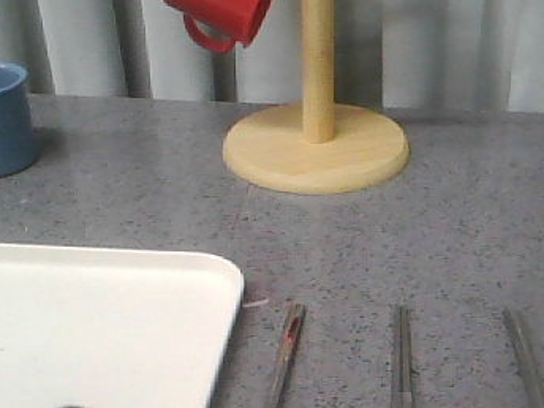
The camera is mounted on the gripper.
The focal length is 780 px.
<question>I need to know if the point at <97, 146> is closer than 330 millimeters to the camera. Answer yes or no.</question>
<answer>no</answer>
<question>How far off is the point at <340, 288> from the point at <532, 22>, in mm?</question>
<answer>From the point at <532, 22> to the point at <340, 288> it is 329 millimeters.</answer>
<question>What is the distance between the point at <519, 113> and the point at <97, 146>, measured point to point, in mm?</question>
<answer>A string stretched from the point at <519, 113> to the point at <97, 146> would measure 365 millimeters.</answer>
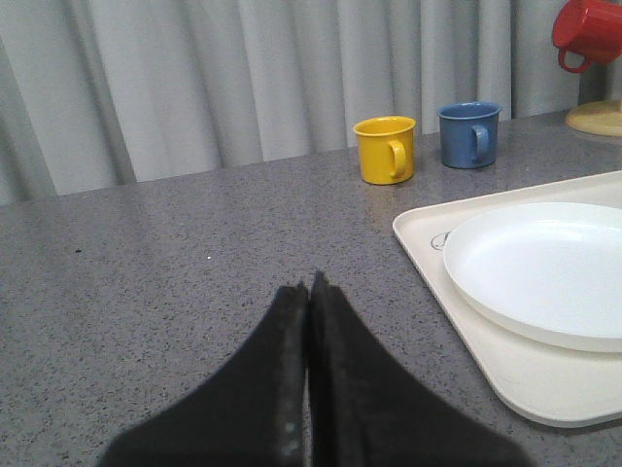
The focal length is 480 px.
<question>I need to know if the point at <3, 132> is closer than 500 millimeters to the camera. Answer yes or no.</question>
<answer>no</answer>
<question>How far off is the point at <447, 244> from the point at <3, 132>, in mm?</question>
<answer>From the point at <3, 132> to the point at <447, 244> it is 657 millimeters.</answer>
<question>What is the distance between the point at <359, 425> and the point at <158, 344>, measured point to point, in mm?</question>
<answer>A string stretched from the point at <359, 425> to the point at <158, 344> would measure 337 millimeters.</answer>
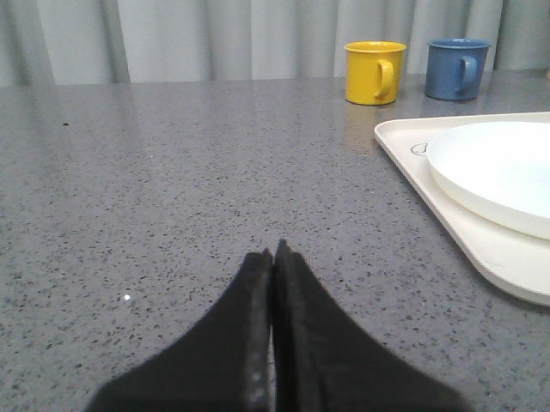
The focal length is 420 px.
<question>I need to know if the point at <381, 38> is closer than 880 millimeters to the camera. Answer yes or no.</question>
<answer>yes</answer>
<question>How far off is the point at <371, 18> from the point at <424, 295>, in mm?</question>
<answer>From the point at <424, 295> to the point at <371, 18> it is 571 millimeters.</answer>
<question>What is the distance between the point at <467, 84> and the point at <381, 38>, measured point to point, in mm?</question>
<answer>A string stretched from the point at <467, 84> to the point at <381, 38> would measure 222 millimeters.</answer>
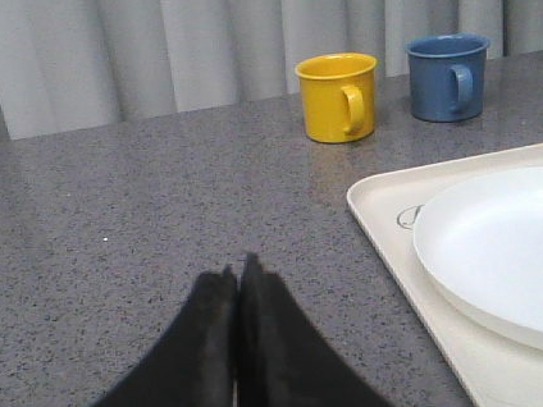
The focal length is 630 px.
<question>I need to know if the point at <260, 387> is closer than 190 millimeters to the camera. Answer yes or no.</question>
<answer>yes</answer>
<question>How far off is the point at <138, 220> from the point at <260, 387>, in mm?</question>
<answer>From the point at <260, 387> to the point at <138, 220> it is 431 millimeters.</answer>
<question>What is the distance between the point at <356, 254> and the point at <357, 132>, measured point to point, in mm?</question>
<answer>A string stretched from the point at <356, 254> to the point at <357, 132> would measure 201 millimeters.</answer>
